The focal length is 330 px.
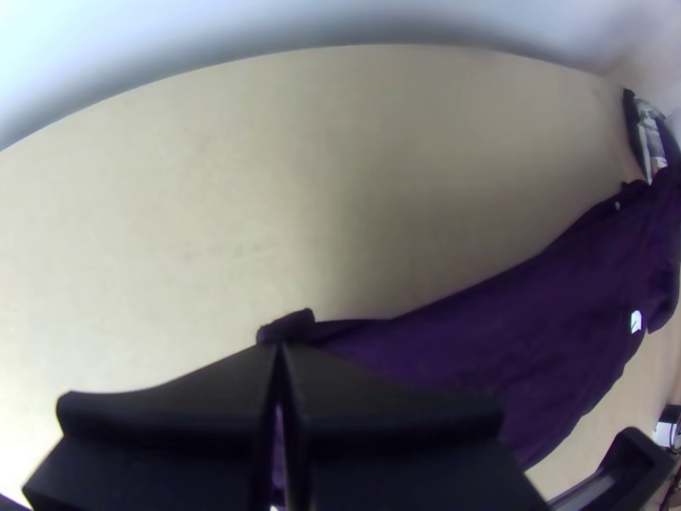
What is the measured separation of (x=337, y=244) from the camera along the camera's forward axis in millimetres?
200

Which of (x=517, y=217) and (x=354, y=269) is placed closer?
(x=354, y=269)

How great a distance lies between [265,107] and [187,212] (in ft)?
0.297

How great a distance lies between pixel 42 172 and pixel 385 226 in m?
0.248

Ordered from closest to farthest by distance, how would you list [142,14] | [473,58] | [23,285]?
1. [23,285]
2. [142,14]
3. [473,58]

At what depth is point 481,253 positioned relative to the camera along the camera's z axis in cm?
22.9

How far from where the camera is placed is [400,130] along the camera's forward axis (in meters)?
0.228

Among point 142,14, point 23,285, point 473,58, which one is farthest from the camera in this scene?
point 473,58

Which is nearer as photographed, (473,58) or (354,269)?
(354,269)

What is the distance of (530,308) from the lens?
219mm

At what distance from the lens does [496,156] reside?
0.252 m

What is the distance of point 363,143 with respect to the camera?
0.218 meters

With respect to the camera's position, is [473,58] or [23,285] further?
[473,58]

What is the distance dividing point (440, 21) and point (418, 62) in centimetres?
18.2

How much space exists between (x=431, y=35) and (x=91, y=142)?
432mm

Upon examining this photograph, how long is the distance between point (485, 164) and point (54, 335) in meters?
0.342

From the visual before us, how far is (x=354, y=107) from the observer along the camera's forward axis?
0.727 feet

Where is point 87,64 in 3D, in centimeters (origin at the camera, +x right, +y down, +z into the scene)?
(-24.4, -20.2, 21.4)

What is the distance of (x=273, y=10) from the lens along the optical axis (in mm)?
264

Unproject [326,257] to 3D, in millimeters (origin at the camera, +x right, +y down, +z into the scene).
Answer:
(-8, 1, 197)

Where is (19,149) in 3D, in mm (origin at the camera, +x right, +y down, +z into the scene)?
(-241, -87, 149)

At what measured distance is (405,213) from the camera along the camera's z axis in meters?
0.216

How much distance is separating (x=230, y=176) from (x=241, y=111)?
0.165 ft
